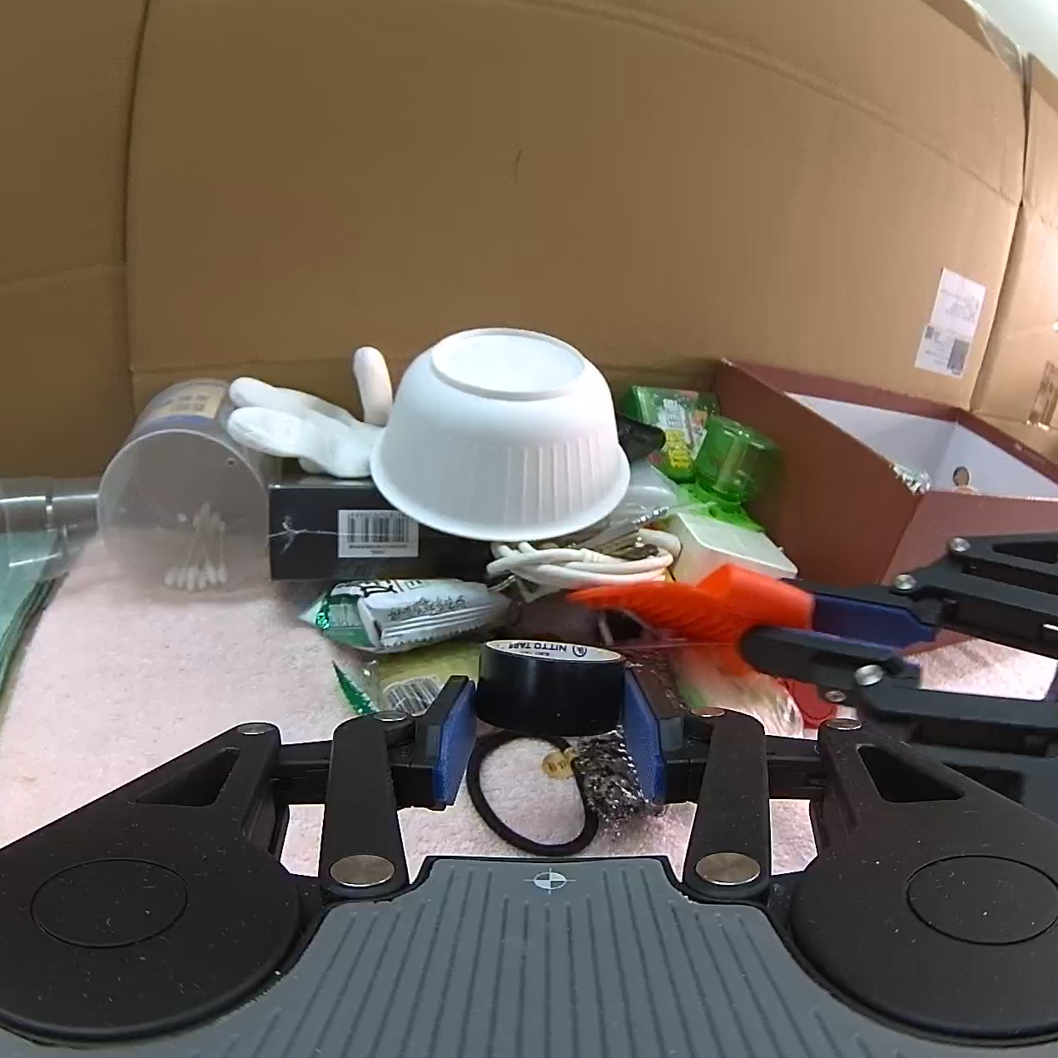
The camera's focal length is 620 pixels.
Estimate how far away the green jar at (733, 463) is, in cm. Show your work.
Physical size ~ 4.2 cm
Edge pixels: (719, 497), (749, 427)
Size in pixels = sqrt((749 - 719)**2 + (497 - 427)**2) = 76 px
Depth = focal length * physical size / size in pixels = 620 * 4.2 / 76 = 34.3 cm
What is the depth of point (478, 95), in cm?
26.2
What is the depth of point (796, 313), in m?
0.382
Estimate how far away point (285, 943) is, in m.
0.048
